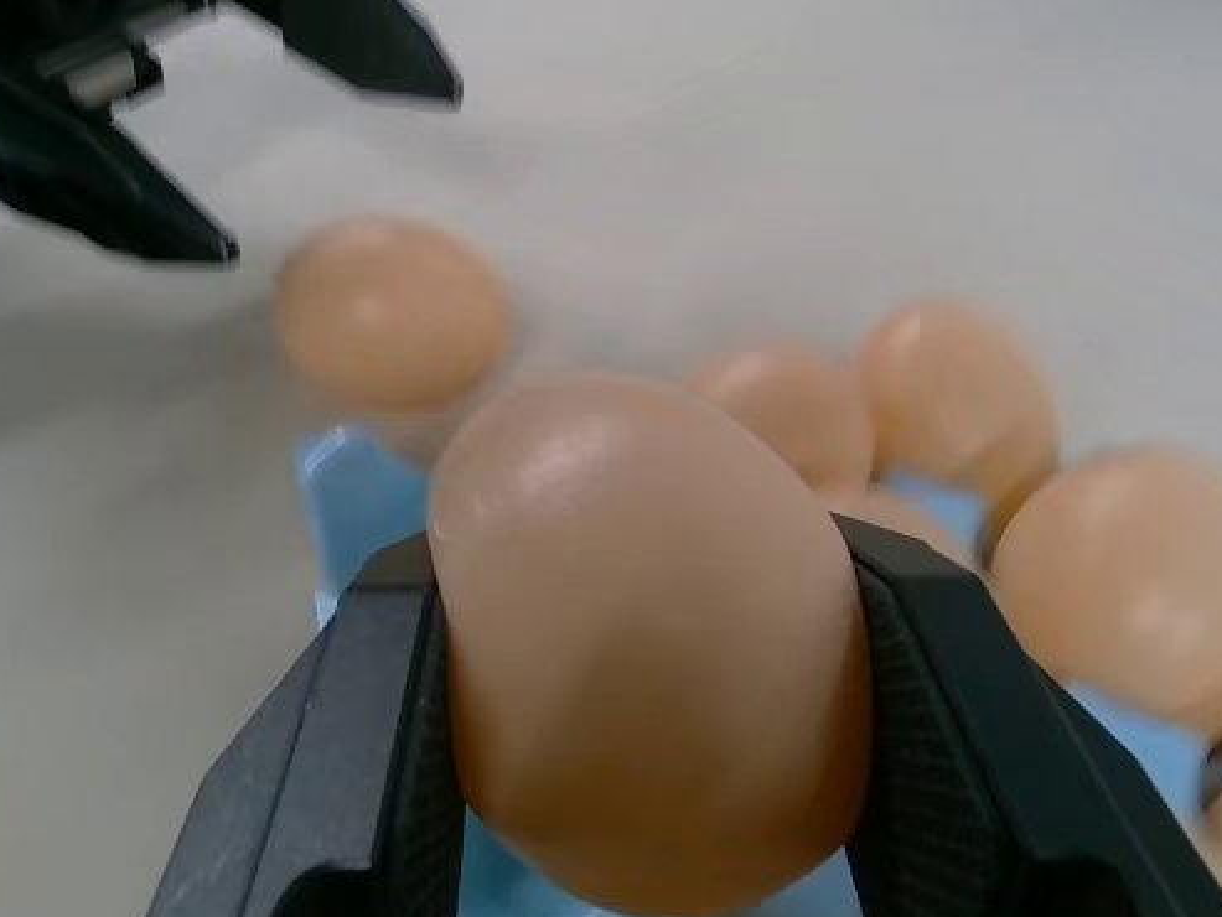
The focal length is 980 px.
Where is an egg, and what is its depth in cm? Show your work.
Location: (660, 692)
Opposite edges: (452, 667), (861, 619)
Size in the image = √((861 - 452)² + (667 - 619)²) = 412 px
Actual size ≈ 3.2 cm
Distance from the camera = focal length × actual size / size in the image = 980 × 3.2 / 412 = 7.6 cm
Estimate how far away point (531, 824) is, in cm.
7.3
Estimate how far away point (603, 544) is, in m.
0.07
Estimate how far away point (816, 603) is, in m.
0.07
